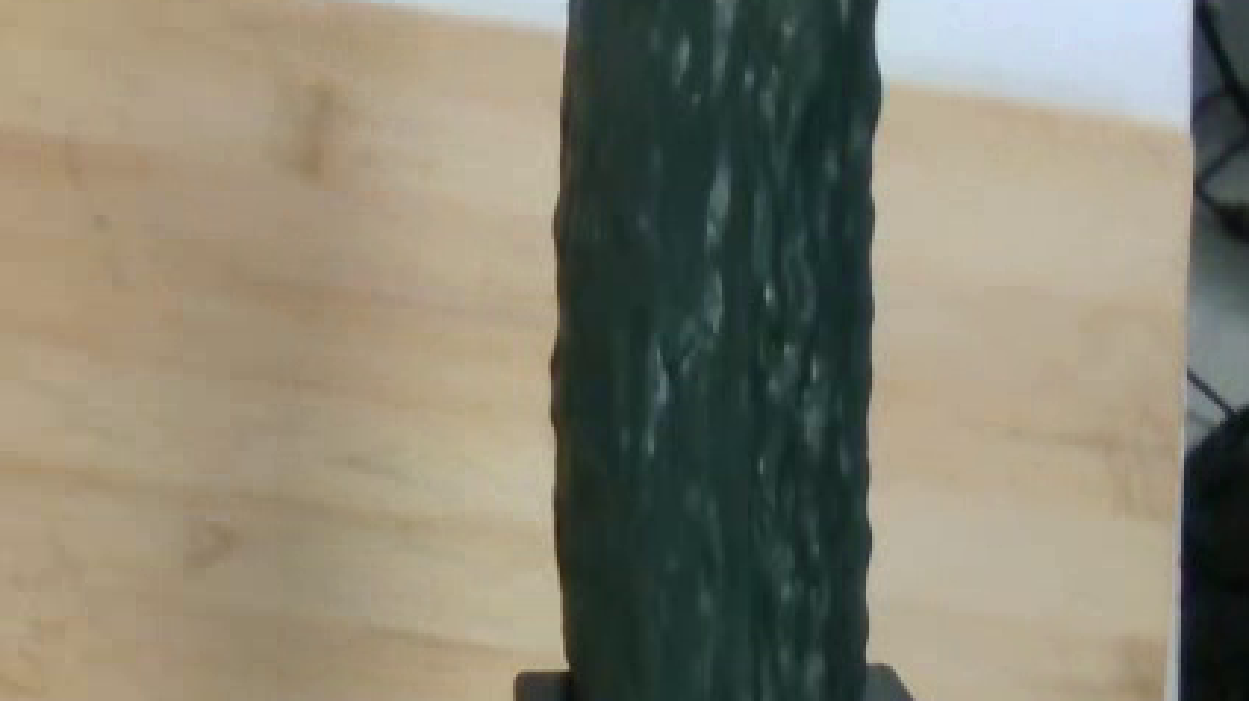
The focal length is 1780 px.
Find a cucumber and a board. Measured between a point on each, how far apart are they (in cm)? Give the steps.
Cucumber: pixel (729, 452), depth ≈ 17.0 cm
Board: pixel (154, 602), depth ≈ 35.1 cm
Gap in the image plane ≈ 8.4 cm
Depth gap = 35.1 − 17.0 = 18.1 cm
Total distance = √(gap in the image plane² + depth gap²) = √(8.4² + 18.1²) = 20.0 cm
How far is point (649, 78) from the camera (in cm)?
17.0
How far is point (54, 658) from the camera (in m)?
0.347
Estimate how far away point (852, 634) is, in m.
0.176
